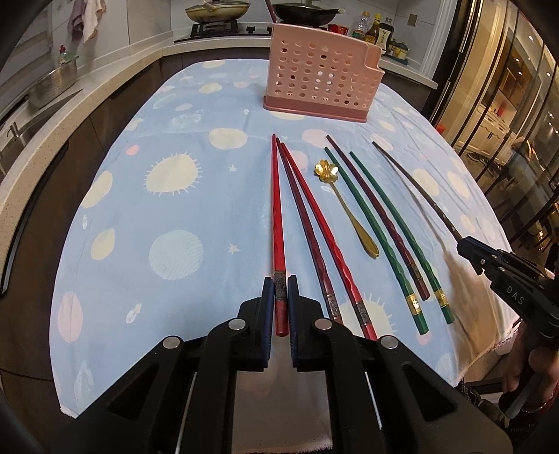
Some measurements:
Of the surface at (308, 121) and the gold flower spoon seen at (349, 213), the lower depth value goes to the gold flower spoon seen at (349, 213).
From the viewpoint of this photo, the bright red chopstick seen at (277, 209) is 19.5 cm away.
The picture puts the surface at (419, 102) at a depth of 84.8 cm.
